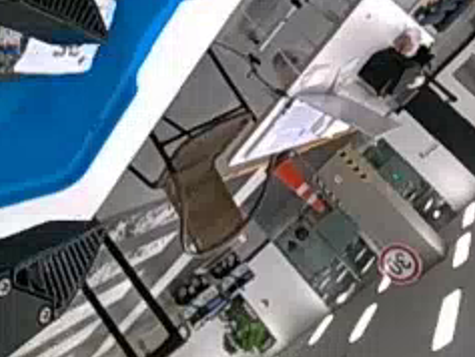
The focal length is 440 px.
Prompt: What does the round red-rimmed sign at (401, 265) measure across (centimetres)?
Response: Roughly 44.2 cm.

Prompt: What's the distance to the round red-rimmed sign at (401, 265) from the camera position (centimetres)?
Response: Roughly 470.6 cm.

